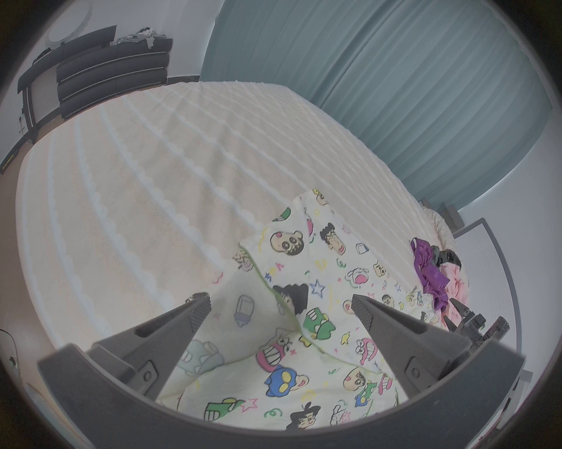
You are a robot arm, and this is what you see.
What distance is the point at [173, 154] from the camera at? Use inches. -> 8.5 inches.
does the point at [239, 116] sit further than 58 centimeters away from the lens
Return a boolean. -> False
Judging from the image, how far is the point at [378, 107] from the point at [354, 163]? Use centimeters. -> 91.7 centimeters.
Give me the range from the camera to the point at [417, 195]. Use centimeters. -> 119.8 centimeters.
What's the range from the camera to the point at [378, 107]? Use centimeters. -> 89.7 centimeters.
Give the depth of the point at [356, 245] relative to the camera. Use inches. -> 11.4 inches.
